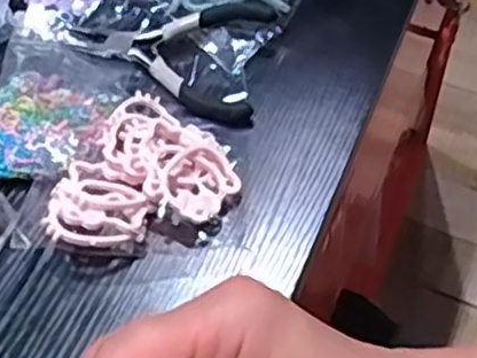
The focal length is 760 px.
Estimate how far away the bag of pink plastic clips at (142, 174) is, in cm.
36.5
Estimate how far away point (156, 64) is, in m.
0.41
